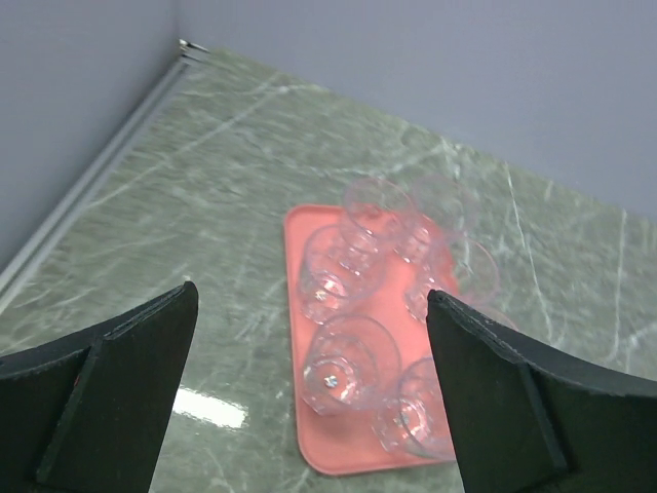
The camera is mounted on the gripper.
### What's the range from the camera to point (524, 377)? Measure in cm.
7.5 centimeters

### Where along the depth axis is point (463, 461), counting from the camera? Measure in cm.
10.9 centimeters

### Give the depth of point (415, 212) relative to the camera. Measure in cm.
57.7 centimeters

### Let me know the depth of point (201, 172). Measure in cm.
51.7 centimeters

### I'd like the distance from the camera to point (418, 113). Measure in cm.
67.4 centimeters

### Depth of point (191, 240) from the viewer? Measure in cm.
46.3 centimeters

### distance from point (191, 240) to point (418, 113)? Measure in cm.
43.4 centimeters

